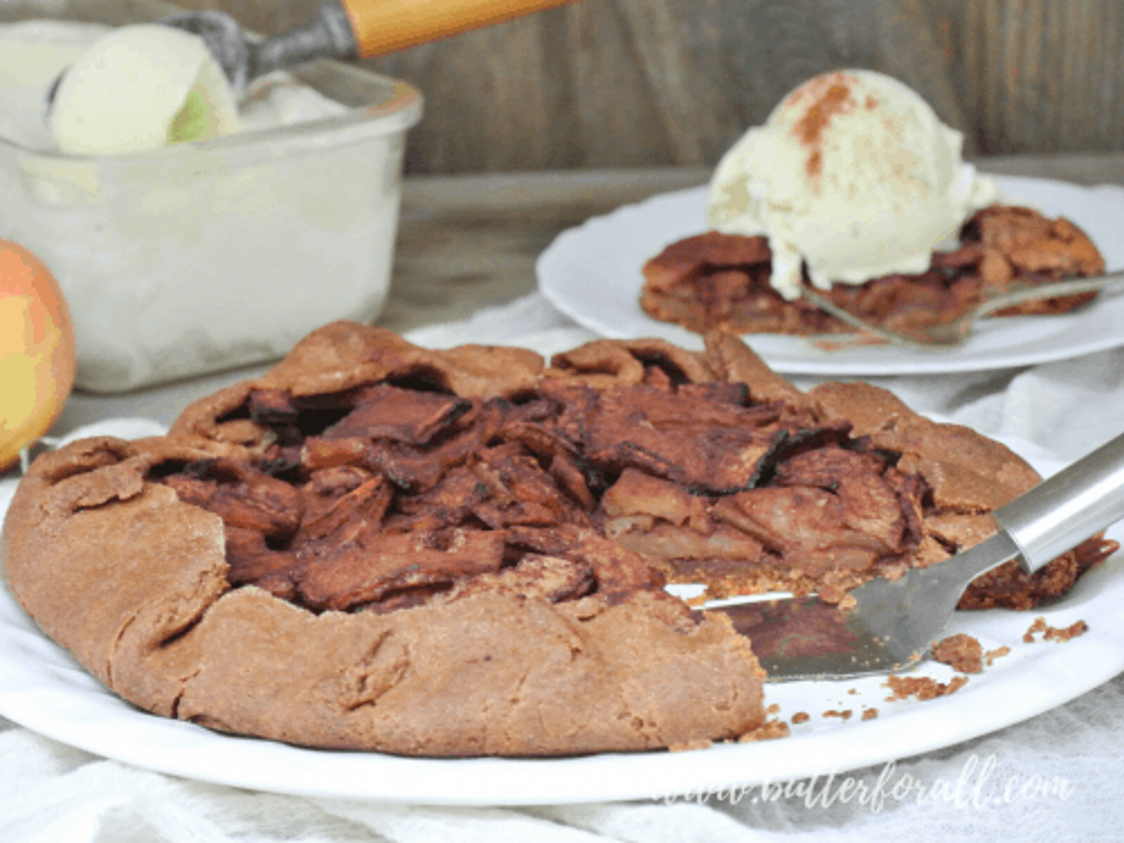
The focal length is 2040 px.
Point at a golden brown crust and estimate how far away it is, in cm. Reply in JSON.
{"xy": [479, 540], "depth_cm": 43.5}
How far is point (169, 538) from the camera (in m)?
0.428
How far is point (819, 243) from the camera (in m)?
0.664
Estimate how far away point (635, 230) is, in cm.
73.9
